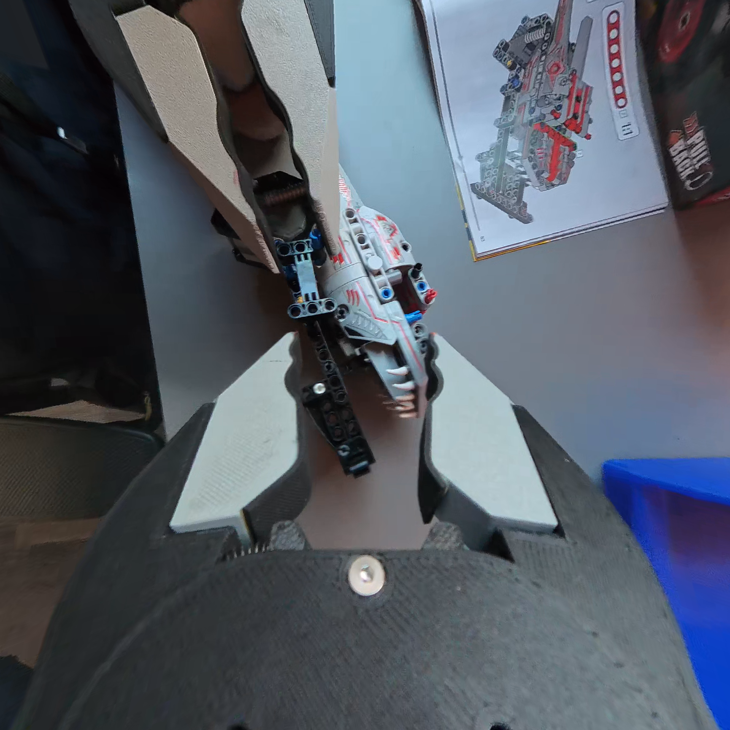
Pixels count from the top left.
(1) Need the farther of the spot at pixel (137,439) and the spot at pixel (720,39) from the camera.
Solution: The spot at pixel (137,439)
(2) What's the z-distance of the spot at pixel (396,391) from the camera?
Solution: Approximately 6.0 in
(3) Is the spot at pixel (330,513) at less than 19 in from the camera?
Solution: Yes
